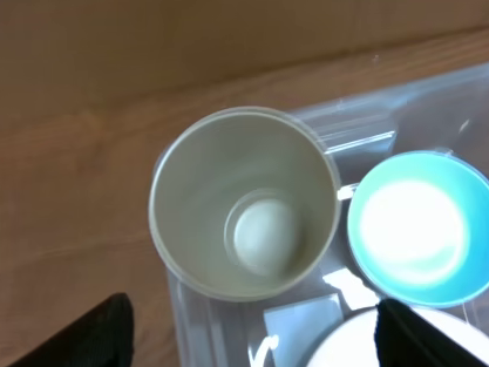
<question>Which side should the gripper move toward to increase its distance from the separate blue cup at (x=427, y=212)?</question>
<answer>left</answer>
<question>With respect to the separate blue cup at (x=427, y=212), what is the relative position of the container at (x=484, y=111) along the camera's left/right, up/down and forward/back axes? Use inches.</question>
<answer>right: 0.8 in / up: 3.2 in / back: 2.1 in</answer>
